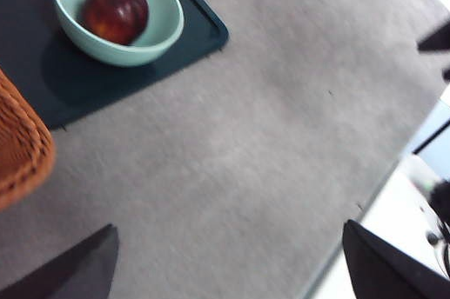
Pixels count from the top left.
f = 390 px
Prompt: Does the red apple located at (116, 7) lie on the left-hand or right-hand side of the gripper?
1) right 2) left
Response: 2

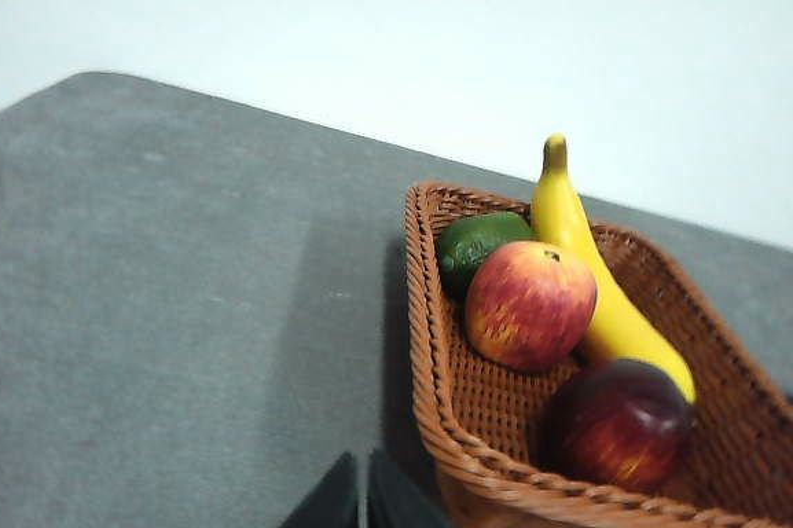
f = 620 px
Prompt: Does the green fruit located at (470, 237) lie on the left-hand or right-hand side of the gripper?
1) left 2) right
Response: 2

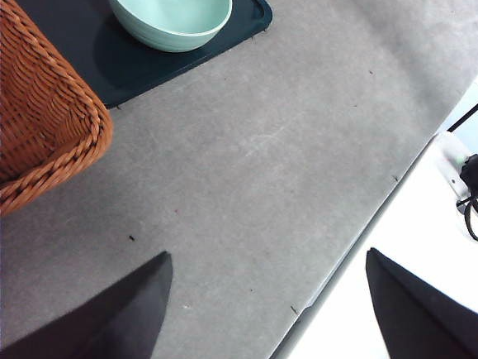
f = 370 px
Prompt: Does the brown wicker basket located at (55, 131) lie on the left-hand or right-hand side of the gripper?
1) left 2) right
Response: 1

